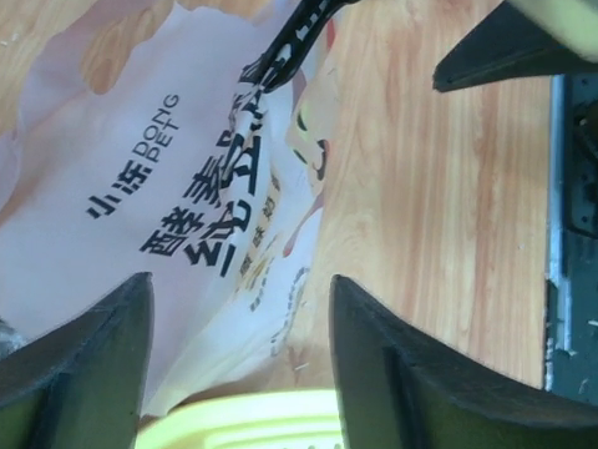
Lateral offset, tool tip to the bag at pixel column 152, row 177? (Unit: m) left 0.038 meters
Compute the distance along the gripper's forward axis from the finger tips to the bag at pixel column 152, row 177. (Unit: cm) 7.6 centimeters
